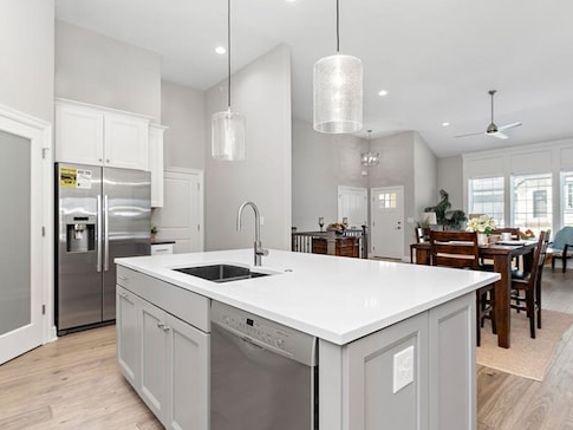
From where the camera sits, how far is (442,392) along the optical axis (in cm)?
121

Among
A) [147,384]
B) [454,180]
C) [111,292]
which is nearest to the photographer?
[147,384]

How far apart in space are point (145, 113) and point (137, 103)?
0.53ft

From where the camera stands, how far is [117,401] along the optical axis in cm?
209

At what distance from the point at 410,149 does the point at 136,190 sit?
21.7 ft

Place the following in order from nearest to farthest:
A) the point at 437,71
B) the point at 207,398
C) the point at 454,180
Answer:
the point at 207,398 → the point at 437,71 → the point at 454,180

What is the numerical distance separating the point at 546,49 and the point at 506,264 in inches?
129

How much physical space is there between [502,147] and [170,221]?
797cm

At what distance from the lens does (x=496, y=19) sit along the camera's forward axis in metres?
3.64

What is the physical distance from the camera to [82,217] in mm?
3412

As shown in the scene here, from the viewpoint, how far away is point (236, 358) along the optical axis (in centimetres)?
118

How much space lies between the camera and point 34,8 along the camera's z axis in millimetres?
3106

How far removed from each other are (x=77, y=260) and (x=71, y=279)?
193 millimetres

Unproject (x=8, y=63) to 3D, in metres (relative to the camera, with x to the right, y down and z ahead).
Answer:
(-2.31, -1.26, 2.83)

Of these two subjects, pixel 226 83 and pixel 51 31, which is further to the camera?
pixel 226 83

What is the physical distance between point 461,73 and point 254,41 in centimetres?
320

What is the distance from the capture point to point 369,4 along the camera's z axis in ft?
11.4

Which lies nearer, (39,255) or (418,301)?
(418,301)

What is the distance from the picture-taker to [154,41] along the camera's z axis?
4380mm

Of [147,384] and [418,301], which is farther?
[147,384]

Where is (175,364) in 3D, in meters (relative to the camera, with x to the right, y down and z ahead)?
(-0.52, 0.71, 1.55)

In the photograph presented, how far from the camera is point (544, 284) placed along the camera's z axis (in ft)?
18.1

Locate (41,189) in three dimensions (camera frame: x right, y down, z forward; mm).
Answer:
(-2274, -232, 3130)
